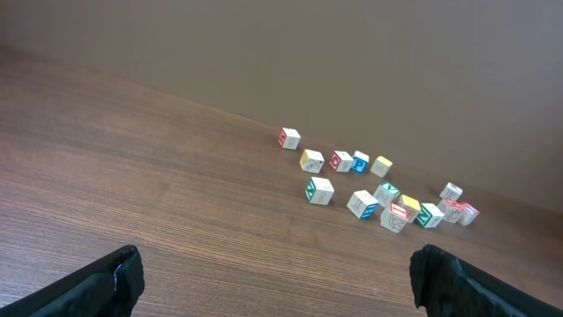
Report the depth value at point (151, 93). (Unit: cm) 56.6 centimeters
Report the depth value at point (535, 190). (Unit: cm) 72.2 centimeters
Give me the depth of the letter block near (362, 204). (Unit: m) 0.429 meters
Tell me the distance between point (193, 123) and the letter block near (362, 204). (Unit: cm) 32.4 centimeters
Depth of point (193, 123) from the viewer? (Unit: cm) 51.9 centimeters
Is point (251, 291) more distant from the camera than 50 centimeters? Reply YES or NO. NO
